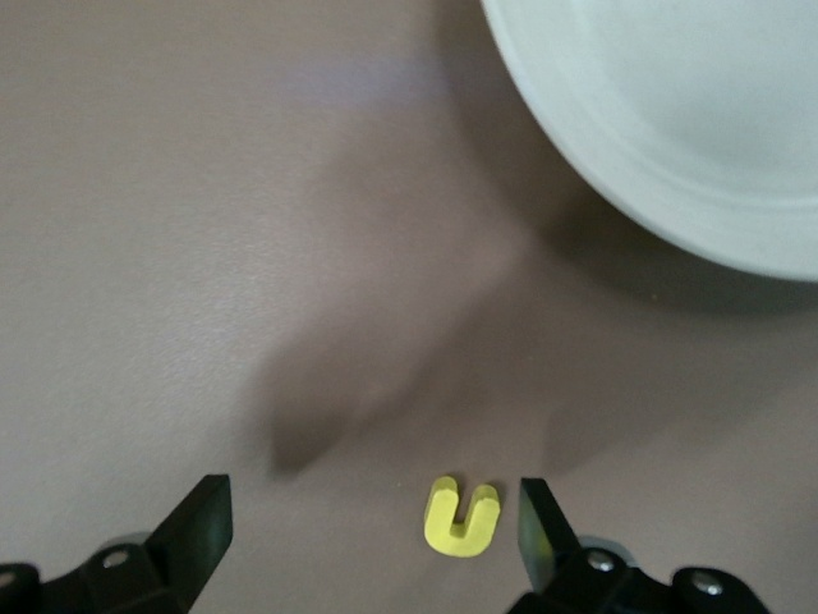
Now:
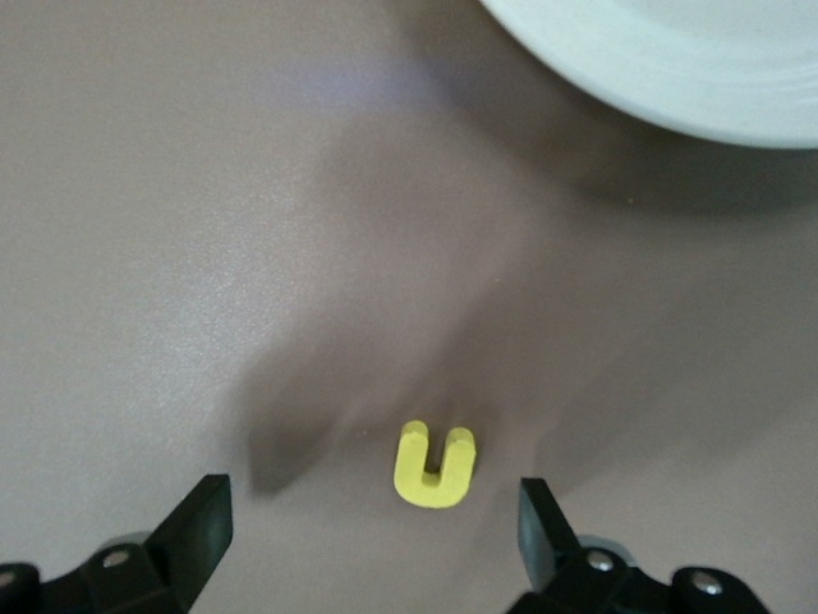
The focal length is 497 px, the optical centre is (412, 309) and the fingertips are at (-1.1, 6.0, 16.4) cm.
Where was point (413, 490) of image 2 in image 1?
[441, 540]
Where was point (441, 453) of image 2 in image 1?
[467, 506]
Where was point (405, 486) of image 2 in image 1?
[434, 536]
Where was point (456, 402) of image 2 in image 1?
[483, 461]
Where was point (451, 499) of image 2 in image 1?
[475, 550]
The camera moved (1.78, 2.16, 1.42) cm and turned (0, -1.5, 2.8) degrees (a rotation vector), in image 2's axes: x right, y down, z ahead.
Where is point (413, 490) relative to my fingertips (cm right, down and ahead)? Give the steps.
In image 1: (441, 540)
Lens distortion: small
Without the rotation = (441, 540) rotated by (0, 1.5, -2.8) degrees = (465, 538)
Shift in x = 465 − 413 = 52 px
Pixels from centre = 465 − 412 = 53 px
Depth = (focal length × move right − pixels from centre × move ahead) / shift = (497 × 1.78 − 53 × 1.42) / 52 = (884.66 − 75.26) / 52 = 809.4 / 52 = 15.6 cm
Right of the camera = (x − centre x) × depth / focal length = (413 − 412) × 15.6 / 497 = 0.0 cm
Down from the camera = (y − centre y) × depth / focal length = (490 − 309) × 15.6 / 497 = 5.7 cm
Offset = (right, down, depth) − fingertips = (0.0, 5.7, 15.6) − (-1.1, 6.0, 16.4) = (1.1, -0.3, -0.8) cm
If I closed now, would that point be between the fingertips? yes
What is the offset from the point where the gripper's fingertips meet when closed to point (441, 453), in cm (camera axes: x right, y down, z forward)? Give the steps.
In image 1: (467, 506)
Lens distortion: small
Without the rotation = (467, 506) rotated by (0, 1.5, -2.8) degrees = (490, 503)
Shift in y = 503 − 453 = 50 px
Pixels from centre = 503 − 309 = 194 px
Depth = (focal length × move down − pixels from centre × move ahead) / shift = (497 × 2.16 − 194 × 1.42) / 50 = (1073.52 − 275.48) / 50 = 798.04 / 50 = 16.0 cm
Right of the camera = (x − centre x) × depth / focal length = (441 − 412) × 16.0 / 497 = 0.9 cm
Down from the camera = (y − centre y) × depth / focal length = (453 − 309) × 16.0 / 497 = 4.6 cm
Offset = (right, down, depth) − fingertips = (0.9, 4.6, 16.0) − (-1.1, 6.0, 16.4) = (2.0, -1.4, -0.4) cm
If I closed now, would that point be between the fingertips? maybe
